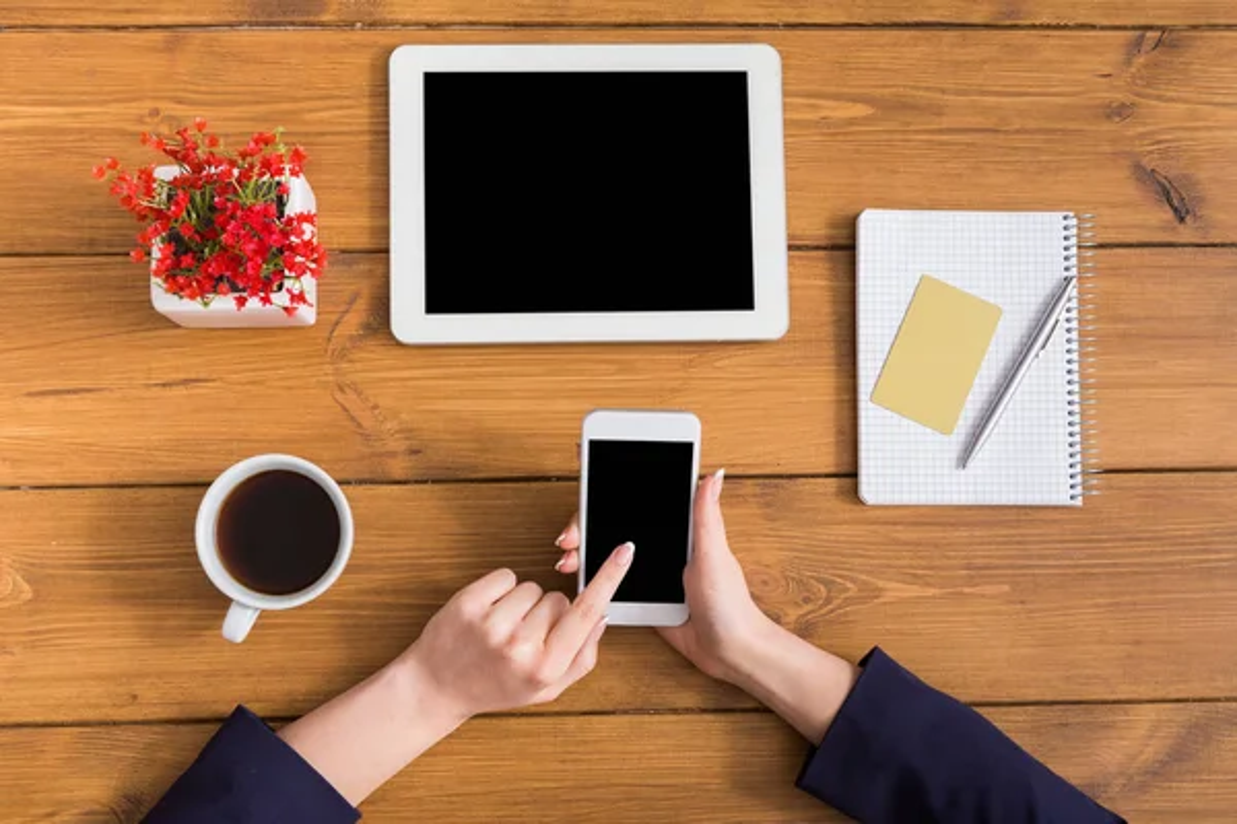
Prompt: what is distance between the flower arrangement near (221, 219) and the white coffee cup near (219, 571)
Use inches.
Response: I get 8.0 inches.

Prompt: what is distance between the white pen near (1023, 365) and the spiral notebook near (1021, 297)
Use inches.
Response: I get 1.8 inches.

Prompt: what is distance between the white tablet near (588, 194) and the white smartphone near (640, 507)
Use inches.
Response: I get 7.8 inches.

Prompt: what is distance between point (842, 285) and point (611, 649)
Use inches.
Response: I get 10.8 inches.

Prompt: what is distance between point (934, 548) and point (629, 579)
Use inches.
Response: I get 7.8 inches.

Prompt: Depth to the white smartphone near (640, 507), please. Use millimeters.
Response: The white smartphone near (640, 507) sits about 779 millimeters away.

